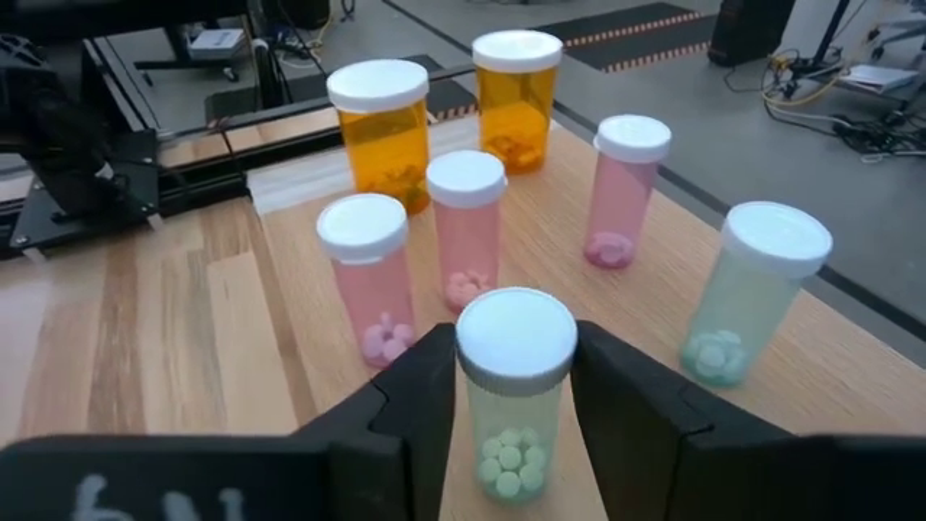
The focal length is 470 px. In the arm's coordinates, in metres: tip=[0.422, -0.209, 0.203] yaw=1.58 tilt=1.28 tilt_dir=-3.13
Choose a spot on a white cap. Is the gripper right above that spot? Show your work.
White cap: pixel (515, 324)
Spot straight below the gripper: (515, 341)
Error right in the picture ≈ 0.000 m
Error up in the picture ≈ -0.003 m
Picture right, in the arm's axes = (cos(yaw), sin(yaw)) = (cos(1.58), sin(1.58)) = (-0.009, 1.000)
Picture up, in the arm's axes = (-sin(yaw), cos(yaw)) = (-1.000, -0.009)
Move = error right × picture right + error up × picture up = 0.000 × (-0.009, 1.000) + (-0.003) × (-1.000, -0.009) = (0.003, 0.000) m
Target = tip + move = (0.422, -0.209) + (0.003, 0.000) = (0.425, -0.209) m
Length of the move = √(0.003² + 0.000²) = 0.003 m
Lined up (within 0.02 m)? 0.003 < 0.02, so yes
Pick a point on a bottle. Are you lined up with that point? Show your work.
Bottle: pixel (468, 181)
Spot straight below the gripper: (515, 341)
Error right in the picture ≈ -0.010 m
Error up in the picture ≈ 0.063 m
Picture right, in the arm's axes = (cos(yaw), sin(yaw)) = (cos(1.58), sin(1.58)) = (-0.009, 1.000)
Picture up, in the arm's axes = (-sin(yaw), cos(yaw)) = (-1.000, -0.009)
Move = error right × picture right + error up × picture up = -0.010 × (-0.009, 1.000) + 0.063 × (-1.000, -0.009) = (-0.063, -0.011) m
Target = tip + move = (0.422, -0.209) + (-0.063, -0.011) = (0.359, -0.220) m
Length of the move = √((-0.063)² + (-0.011)²) = 0.064 m
Lined up (within 0.02 m)? 0.064 ≥ 0.02, so no
